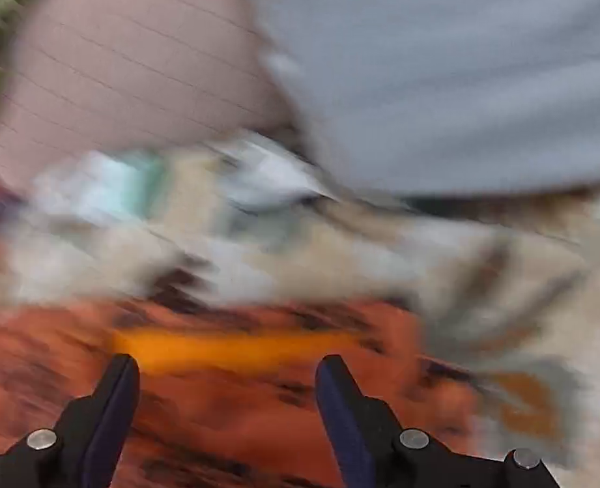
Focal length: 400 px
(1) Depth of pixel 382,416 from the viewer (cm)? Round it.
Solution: 9 cm
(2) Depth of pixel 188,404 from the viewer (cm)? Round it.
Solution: 19 cm
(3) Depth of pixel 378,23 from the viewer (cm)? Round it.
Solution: 14 cm
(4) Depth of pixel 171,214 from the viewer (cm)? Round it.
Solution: 29 cm
